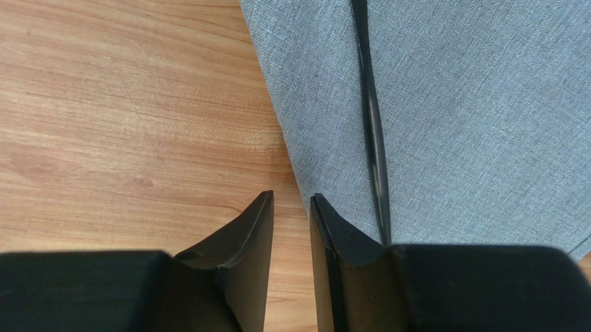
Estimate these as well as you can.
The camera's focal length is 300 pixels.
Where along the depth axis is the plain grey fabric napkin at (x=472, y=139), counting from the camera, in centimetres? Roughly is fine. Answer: From where the picture was taken, the plain grey fabric napkin at (x=472, y=139) is about 17 cm away.
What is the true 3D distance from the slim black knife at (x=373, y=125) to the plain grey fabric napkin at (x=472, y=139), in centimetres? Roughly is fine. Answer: The slim black knife at (x=373, y=125) and the plain grey fabric napkin at (x=472, y=139) sit about 6 cm from each other.
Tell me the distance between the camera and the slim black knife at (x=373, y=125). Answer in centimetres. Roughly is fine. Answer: The camera is separated from the slim black knife at (x=373, y=125) by 16 cm.
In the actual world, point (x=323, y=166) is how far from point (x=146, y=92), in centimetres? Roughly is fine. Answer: The actual distance between point (x=323, y=166) and point (x=146, y=92) is close to 10 cm.
